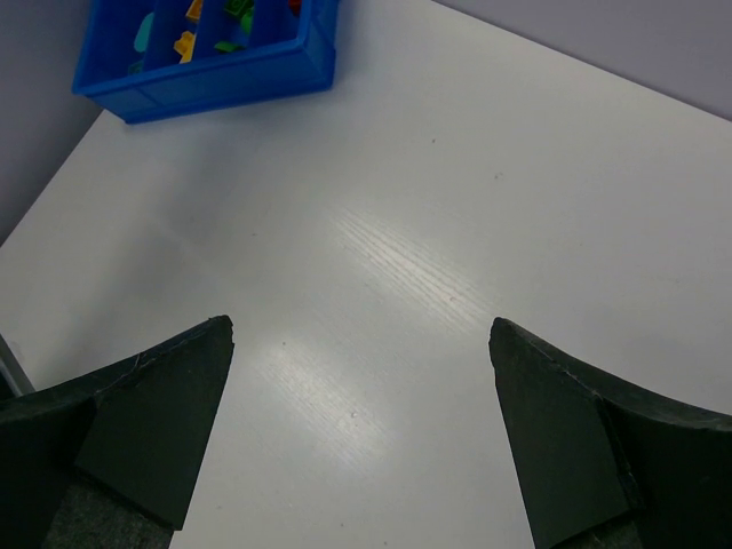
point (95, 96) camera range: 0.586 meters
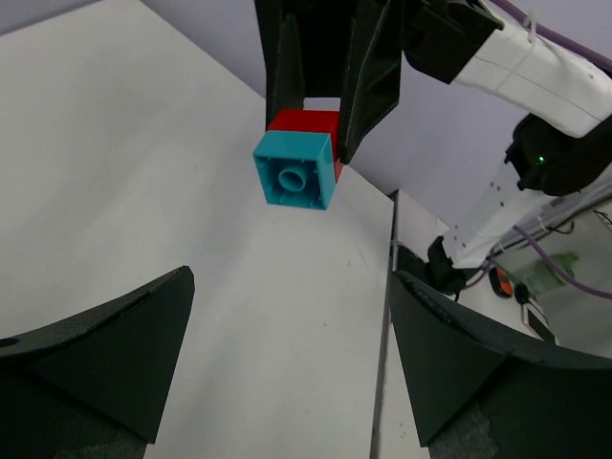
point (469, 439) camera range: 0.079 meters
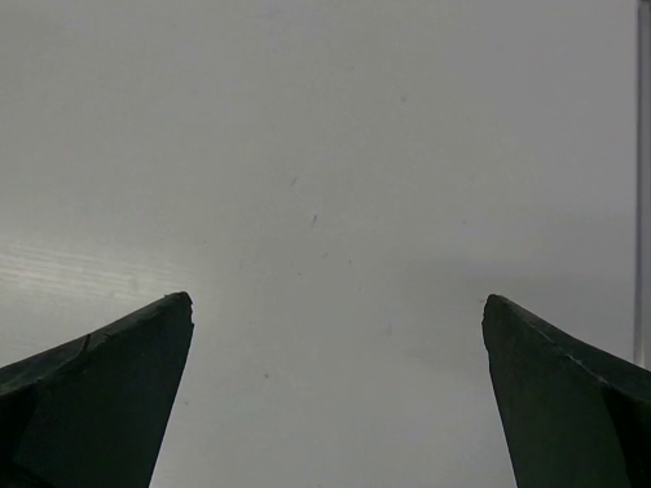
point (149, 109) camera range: 0.417 meters
